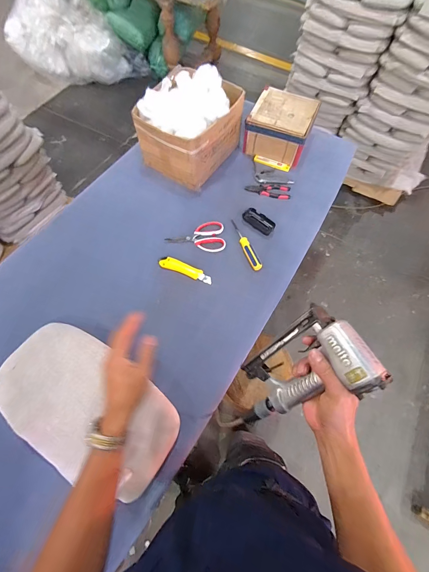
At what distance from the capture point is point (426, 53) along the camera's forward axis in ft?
4.162

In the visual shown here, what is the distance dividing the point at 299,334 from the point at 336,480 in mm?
186

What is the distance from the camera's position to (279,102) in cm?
96.8

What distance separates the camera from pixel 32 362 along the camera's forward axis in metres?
0.637

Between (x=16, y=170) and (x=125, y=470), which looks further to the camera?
(x=16, y=170)

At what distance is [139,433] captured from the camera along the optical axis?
0.580 m

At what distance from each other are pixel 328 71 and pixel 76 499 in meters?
2.020

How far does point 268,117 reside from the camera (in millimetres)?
929

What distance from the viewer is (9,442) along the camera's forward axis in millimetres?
659

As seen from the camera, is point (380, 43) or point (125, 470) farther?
point (380, 43)

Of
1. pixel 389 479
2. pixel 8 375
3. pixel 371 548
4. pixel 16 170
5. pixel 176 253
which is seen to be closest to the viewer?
pixel 371 548

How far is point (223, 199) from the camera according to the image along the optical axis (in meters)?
0.935

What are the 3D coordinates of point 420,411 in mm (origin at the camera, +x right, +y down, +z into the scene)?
(983, 597, 1290)

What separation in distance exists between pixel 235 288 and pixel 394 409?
1.105 m

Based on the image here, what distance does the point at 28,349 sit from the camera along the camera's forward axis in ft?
2.161

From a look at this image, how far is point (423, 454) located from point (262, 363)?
4.416ft

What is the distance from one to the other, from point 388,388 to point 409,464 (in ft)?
1.058

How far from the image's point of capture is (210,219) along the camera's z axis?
2.959ft

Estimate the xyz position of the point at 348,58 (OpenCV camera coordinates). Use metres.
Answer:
(0.701, -1.188, 1.416)

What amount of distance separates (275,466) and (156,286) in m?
0.544

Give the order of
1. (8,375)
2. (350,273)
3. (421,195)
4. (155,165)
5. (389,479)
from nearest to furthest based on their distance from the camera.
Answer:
1. (8,375)
2. (155,165)
3. (389,479)
4. (350,273)
5. (421,195)

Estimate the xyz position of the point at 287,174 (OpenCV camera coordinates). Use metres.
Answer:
(0.266, -0.404, 0.981)

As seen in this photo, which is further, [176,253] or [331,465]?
[176,253]
